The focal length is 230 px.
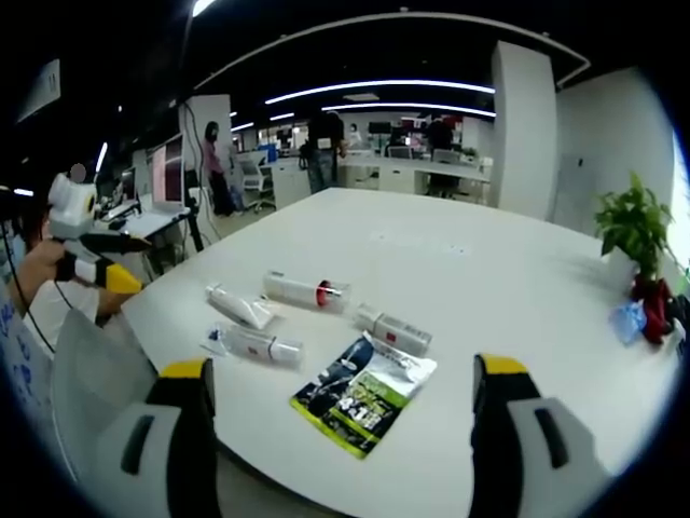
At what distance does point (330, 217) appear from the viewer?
2.629 ft

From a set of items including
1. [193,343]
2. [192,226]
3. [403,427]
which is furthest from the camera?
[192,226]

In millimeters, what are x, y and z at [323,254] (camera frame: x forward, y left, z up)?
(555, 47, 9)

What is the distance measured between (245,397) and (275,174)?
10.145 feet

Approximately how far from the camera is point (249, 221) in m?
2.861

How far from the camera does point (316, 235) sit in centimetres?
65.6

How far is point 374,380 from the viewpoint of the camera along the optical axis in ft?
0.817

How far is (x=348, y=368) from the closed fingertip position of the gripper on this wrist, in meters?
0.166

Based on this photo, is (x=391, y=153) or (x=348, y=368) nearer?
(x=348, y=368)

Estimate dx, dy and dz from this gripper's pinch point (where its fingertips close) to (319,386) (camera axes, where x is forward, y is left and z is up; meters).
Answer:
(0.119, 0.040, -0.104)

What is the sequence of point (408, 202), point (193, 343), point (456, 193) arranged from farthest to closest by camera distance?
point (456, 193)
point (408, 202)
point (193, 343)

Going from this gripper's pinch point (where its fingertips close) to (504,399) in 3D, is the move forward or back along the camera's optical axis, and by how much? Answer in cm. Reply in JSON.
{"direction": "back", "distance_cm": 7.2}

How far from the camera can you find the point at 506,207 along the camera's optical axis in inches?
81.19

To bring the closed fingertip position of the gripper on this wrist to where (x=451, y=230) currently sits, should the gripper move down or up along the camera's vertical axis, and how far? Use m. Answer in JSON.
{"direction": "up", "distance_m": 0.143}

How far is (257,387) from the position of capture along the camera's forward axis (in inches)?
9.53

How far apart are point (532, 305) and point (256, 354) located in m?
0.508

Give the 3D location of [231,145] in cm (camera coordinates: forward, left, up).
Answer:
(356.3, 213.6, 215.0)

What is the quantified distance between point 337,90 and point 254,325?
5700 millimetres

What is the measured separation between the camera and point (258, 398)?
22.8 cm

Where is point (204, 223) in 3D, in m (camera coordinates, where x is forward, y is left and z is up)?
(1.837, 1.311, 0.319)

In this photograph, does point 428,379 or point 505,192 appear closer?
point 428,379

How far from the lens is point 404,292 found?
0.409 m

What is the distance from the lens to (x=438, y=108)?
415.4 centimetres

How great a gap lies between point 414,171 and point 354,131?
3435mm

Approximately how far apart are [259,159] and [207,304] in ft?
10.604

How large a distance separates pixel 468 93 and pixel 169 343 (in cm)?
602.1
